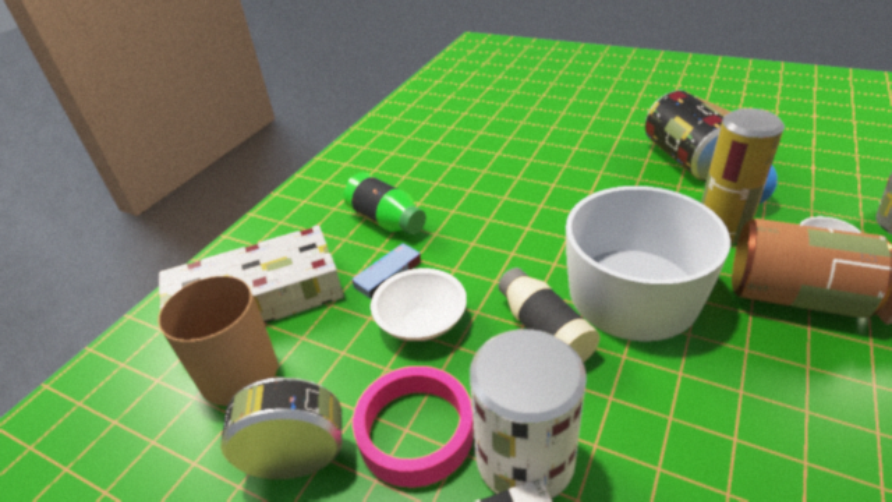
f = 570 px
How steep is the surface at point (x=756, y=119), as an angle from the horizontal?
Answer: About 0°.
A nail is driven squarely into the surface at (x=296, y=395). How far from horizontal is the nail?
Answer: About 64°.
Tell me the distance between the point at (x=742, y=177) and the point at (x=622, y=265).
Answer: About 140 mm.
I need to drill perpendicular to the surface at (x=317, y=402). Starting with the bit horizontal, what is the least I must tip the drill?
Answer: About 43°.
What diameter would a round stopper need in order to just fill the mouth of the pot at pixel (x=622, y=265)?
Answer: About 131 mm.
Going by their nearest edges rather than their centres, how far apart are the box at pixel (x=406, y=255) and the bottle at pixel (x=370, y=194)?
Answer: About 15 mm.
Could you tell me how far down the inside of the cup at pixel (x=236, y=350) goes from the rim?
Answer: About 84 mm.
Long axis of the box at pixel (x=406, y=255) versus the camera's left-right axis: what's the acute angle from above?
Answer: About 47°.
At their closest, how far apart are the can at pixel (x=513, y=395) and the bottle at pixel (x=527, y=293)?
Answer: About 47 mm.
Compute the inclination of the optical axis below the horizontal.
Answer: About 40°.
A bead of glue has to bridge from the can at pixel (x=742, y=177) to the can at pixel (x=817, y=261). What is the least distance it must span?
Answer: About 25 mm.
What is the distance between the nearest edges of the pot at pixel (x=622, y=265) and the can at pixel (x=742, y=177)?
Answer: About 50 mm.
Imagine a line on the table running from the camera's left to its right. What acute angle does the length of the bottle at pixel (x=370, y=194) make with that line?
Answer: About 43°.
